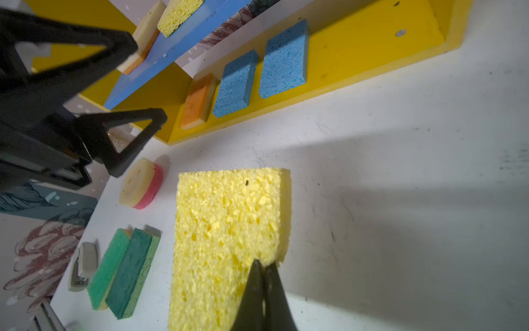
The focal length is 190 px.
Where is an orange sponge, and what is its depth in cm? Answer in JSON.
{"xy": [195, 114], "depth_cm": 37.2}
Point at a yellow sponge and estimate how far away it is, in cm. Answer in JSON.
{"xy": [232, 228], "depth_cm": 10.1}
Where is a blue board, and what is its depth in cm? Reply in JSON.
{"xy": [215, 10], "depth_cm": 17.8}
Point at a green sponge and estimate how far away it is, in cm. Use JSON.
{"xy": [98, 288], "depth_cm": 34.3}
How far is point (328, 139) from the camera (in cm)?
22.1
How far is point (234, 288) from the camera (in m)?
0.093
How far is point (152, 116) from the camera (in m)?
0.204
